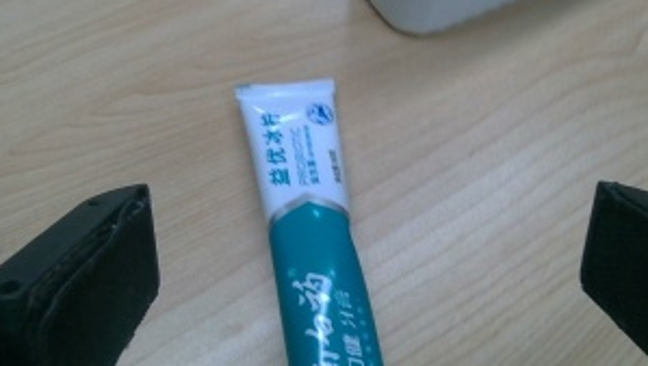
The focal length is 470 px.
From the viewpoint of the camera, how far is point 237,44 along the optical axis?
241mm

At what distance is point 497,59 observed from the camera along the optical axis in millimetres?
237

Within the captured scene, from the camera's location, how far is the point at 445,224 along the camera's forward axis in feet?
0.65

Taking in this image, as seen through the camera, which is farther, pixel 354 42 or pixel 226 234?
pixel 354 42

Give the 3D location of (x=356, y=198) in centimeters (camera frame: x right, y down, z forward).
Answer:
(1.4, 0.6, 20.5)

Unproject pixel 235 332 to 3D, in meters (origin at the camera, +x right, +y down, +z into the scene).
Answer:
(-0.034, 0.057, 0.180)

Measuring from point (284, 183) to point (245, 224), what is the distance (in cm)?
2.8

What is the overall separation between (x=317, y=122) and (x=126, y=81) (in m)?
0.10

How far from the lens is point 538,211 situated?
20.2 cm

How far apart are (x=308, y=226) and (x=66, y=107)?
139 millimetres

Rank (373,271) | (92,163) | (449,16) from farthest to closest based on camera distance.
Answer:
1. (449,16)
2. (92,163)
3. (373,271)

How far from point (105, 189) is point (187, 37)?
0.09 meters

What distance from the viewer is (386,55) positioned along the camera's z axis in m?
0.24

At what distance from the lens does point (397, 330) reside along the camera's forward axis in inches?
7.10

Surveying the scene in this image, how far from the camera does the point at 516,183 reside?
20.8 cm

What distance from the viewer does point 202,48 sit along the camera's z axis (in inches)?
9.46

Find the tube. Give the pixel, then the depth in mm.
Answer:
(308,241), 173 mm
